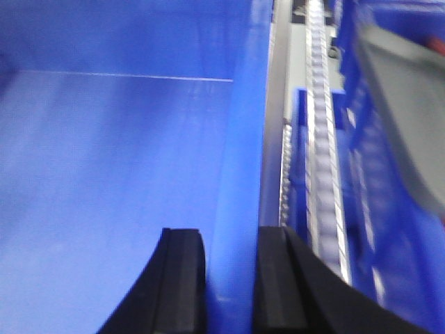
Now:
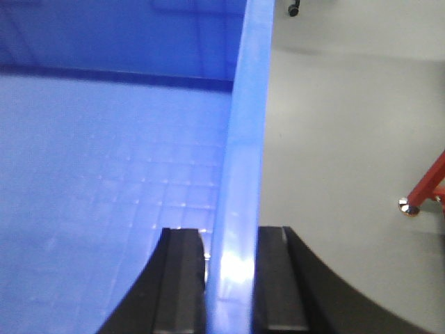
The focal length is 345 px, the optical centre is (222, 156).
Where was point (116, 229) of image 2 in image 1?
[119, 238]
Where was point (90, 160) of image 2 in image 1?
[94, 169]
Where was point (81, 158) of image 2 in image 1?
[86, 167]
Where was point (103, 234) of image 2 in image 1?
[106, 243]
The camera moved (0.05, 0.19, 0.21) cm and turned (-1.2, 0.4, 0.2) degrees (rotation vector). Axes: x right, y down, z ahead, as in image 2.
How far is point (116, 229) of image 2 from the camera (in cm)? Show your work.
Same point in image 1: (119, 238)
Lens distortion: small
Without the rotation = (119, 238) rotated by (1.2, -0.4, -0.2) degrees = (117, 231)
Parallax in y = 231 - 229 = 2 px, too small to triangulate
Depth by eye: about 27.8 cm
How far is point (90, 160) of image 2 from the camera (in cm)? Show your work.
Same point in image 1: (94, 169)
Lens distortion: small
Without the rotation = (94, 169) rotated by (1.2, -0.4, -0.2) degrees = (91, 162)
Parallax in y = 162 - 160 = 2 px, too small to triangulate
Depth by eye: about 31.7 cm
